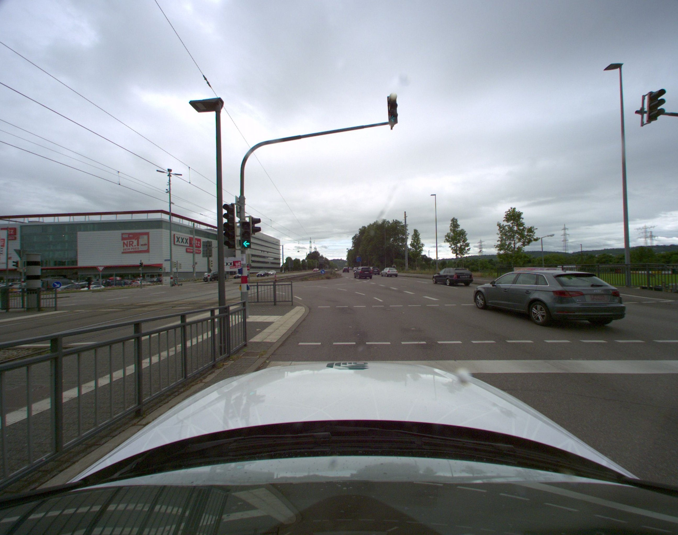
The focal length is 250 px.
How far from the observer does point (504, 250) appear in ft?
83.7

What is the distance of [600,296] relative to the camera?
221 inches

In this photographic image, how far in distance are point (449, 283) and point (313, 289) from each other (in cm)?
1072

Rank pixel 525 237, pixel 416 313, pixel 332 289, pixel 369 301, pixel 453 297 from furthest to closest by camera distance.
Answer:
1. pixel 525 237
2. pixel 332 289
3. pixel 453 297
4. pixel 369 301
5. pixel 416 313

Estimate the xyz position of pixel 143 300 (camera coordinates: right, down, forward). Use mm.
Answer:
(-11573, 1953, 14672)

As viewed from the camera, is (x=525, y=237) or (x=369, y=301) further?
(x=525, y=237)

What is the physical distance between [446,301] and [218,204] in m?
9.90

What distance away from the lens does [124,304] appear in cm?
1270

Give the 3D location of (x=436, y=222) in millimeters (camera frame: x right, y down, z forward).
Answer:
(14120, -6510, 38644)

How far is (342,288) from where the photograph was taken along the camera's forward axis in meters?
19.0

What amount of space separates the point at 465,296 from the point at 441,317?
6137mm

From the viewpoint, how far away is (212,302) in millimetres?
12205

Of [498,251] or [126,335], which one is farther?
[498,251]

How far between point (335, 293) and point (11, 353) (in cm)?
1227

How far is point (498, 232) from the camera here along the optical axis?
24.7 metres

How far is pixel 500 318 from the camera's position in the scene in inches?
293

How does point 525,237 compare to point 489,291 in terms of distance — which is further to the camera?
point 525,237

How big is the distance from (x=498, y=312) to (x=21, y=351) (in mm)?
12271

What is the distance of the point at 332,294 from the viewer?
15201 millimetres

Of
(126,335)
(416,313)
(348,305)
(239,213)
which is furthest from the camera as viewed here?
(348,305)

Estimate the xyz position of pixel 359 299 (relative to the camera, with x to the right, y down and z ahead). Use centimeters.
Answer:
(75, 161, 1231)

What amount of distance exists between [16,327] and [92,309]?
148 inches

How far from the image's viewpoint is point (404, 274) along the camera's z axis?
44.6 m
